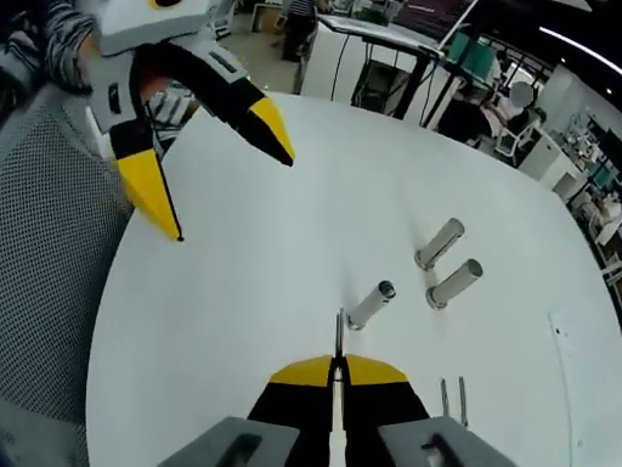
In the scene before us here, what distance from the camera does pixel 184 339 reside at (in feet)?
0.548

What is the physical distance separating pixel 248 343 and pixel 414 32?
2.433ft

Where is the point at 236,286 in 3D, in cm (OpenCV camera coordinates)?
(-6.2, 4.3, 20.5)

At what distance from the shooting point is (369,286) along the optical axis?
0.763 ft

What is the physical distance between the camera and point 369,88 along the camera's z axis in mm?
2220

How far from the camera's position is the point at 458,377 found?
187 millimetres

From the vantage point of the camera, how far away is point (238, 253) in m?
0.225

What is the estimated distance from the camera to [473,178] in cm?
43.2

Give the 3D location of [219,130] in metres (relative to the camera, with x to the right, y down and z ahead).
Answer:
(-0.134, -0.149, 0.336)

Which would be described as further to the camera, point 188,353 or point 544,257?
point 544,257

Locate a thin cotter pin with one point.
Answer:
(338, 335)

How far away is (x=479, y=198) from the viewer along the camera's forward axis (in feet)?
1.276

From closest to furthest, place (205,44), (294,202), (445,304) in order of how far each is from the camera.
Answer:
1. (205,44)
2. (445,304)
3. (294,202)

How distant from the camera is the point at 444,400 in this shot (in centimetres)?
17.2

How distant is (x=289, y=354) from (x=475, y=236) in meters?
0.303

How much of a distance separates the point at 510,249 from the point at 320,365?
0.394 m

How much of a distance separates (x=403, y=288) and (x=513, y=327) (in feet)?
0.571

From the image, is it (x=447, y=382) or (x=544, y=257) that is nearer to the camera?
(x=447, y=382)
